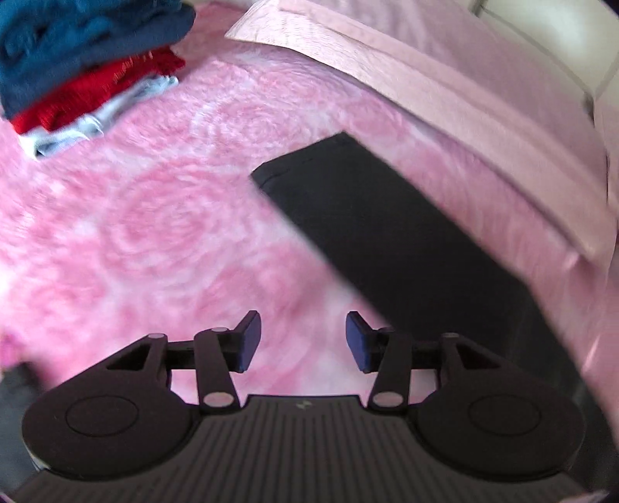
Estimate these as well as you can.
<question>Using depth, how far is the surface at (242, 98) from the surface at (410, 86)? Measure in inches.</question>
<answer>9.1 inches</answer>
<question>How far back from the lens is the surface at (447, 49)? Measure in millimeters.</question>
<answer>293 millimeters</answer>
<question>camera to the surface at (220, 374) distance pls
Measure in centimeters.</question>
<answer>7.0 centimeters</answer>
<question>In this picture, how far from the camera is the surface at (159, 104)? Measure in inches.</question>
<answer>11.1 inches</answer>
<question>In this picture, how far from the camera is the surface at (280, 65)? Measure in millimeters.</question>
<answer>376 millimeters</answer>
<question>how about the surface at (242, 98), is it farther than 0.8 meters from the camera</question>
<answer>no</answer>
